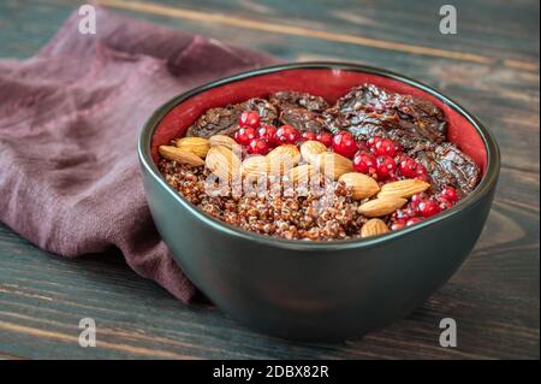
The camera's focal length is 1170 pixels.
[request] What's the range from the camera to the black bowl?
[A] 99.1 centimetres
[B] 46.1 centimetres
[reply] B
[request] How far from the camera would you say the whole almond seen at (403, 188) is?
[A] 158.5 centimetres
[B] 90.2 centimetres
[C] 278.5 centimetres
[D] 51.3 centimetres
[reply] D
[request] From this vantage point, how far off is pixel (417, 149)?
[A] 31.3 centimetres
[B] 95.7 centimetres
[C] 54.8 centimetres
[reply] C
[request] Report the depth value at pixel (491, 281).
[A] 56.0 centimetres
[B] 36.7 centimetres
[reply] A
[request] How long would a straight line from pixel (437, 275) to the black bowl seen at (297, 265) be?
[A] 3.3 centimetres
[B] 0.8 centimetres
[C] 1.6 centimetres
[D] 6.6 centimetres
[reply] D
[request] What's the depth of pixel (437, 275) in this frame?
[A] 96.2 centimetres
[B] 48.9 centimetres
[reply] B
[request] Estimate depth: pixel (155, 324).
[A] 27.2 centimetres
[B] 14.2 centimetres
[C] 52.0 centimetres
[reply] C
